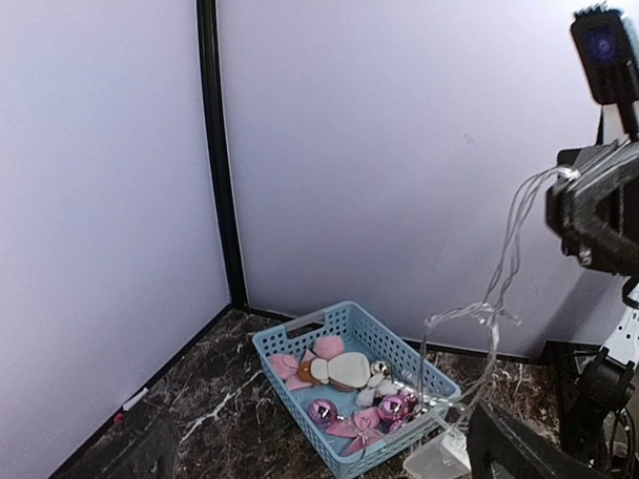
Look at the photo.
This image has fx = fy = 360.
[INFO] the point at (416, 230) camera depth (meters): 0.658
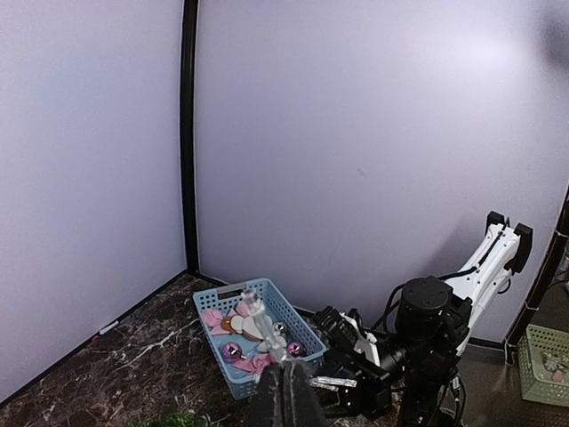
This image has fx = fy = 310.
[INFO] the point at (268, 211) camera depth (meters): 0.831
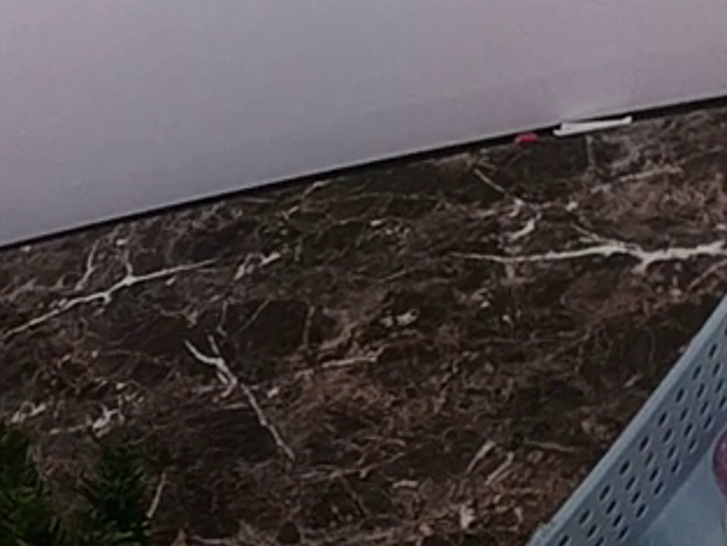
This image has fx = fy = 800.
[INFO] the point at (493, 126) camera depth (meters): 0.677
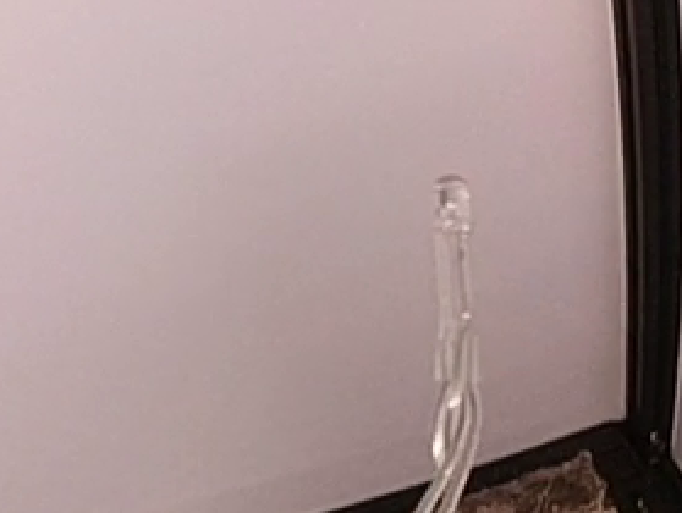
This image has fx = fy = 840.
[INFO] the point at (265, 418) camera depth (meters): 0.562
